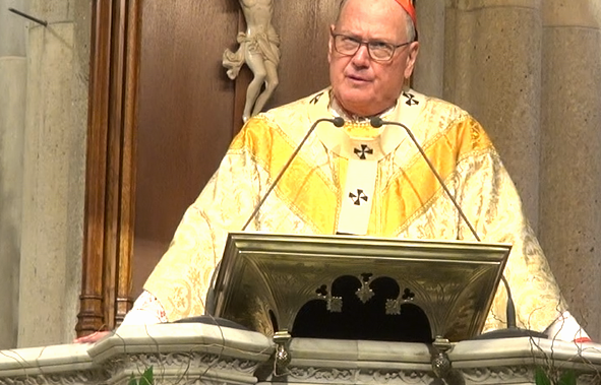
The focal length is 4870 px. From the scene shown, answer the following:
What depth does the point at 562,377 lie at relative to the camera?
430 inches

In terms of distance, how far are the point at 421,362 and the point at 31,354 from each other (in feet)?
3.05

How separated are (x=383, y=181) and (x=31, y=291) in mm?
3239

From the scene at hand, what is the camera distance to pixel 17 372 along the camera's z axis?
37.9 feet

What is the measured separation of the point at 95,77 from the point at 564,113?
2.02 m

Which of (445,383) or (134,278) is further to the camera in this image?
(134,278)

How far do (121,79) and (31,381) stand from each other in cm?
556

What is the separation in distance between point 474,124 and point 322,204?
0.59 meters

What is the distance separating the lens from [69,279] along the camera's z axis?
17.5 metres

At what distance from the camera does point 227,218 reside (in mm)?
13801

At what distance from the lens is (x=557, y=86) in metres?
18.1

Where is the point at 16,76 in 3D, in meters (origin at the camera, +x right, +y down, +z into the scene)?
(-1.08, -0.44, 18.62)

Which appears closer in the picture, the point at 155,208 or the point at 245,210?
the point at 245,210

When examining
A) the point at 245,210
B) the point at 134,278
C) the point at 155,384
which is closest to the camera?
the point at 155,384

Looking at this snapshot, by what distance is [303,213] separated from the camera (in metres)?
14.5

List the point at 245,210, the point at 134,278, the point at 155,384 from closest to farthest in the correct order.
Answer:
the point at 155,384 → the point at 245,210 → the point at 134,278

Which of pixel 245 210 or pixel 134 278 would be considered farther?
pixel 134 278

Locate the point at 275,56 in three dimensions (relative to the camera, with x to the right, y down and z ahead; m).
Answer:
(-0.09, -0.48, 17.27)

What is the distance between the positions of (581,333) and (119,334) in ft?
7.23

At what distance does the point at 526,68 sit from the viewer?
59.0 ft

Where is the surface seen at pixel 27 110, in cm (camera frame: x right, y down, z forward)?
(-101, -31, 1806)

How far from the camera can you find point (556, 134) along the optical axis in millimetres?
18068

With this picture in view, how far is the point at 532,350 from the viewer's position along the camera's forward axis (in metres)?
11.0
